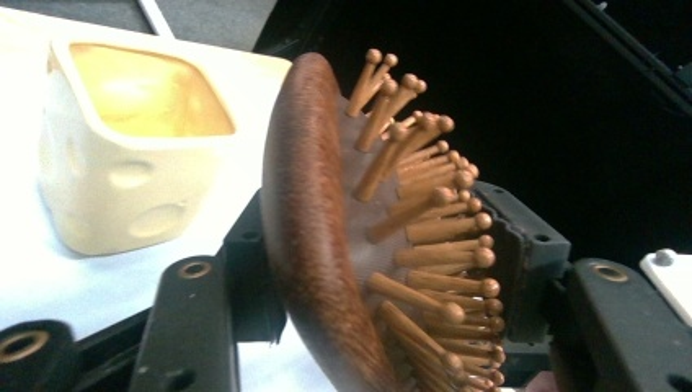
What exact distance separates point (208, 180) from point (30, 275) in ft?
0.364

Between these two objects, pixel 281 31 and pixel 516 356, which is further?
pixel 281 31

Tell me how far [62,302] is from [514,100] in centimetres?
109.2

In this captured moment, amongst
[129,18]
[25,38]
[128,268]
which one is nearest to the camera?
[128,268]

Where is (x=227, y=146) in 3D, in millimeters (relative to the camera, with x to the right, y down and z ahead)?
(-66, -28, 198)

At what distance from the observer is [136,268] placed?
235mm

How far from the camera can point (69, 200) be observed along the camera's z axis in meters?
0.189

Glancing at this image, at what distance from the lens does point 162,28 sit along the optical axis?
1.379 m

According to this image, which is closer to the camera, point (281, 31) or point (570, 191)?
point (570, 191)

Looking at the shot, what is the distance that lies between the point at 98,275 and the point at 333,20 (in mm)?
1325

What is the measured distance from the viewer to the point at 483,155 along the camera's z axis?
108.7 cm

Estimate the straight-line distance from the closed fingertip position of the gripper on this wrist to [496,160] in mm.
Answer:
1061

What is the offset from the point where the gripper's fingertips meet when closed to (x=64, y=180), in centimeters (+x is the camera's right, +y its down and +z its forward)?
(-15.9, -1.6, 7.4)

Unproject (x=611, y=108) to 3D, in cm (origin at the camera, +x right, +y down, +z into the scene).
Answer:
(66.4, -22.0, 87.9)

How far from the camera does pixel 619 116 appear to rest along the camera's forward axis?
872 mm

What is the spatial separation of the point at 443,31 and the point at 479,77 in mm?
193

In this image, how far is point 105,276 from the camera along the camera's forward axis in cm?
22.0

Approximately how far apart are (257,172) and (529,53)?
93.1 cm

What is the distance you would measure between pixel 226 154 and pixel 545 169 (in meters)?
1.017

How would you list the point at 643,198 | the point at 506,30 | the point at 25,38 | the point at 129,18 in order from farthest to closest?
1. the point at 129,18
2. the point at 506,30
3. the point at 643,198
4. the point at 25,38

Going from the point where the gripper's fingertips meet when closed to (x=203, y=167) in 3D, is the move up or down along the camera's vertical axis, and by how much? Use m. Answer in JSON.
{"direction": "up", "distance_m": 0.024}

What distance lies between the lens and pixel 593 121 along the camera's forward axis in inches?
35.78

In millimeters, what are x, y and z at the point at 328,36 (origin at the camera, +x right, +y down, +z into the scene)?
(-66, -615, 1362)

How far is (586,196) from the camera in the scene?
0.952 metres

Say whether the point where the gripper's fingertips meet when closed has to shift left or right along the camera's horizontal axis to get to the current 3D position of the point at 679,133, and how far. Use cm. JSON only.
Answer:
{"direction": "right", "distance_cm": 76.2}

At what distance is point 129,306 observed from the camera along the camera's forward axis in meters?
0.219

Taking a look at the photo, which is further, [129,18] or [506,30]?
[129,18]
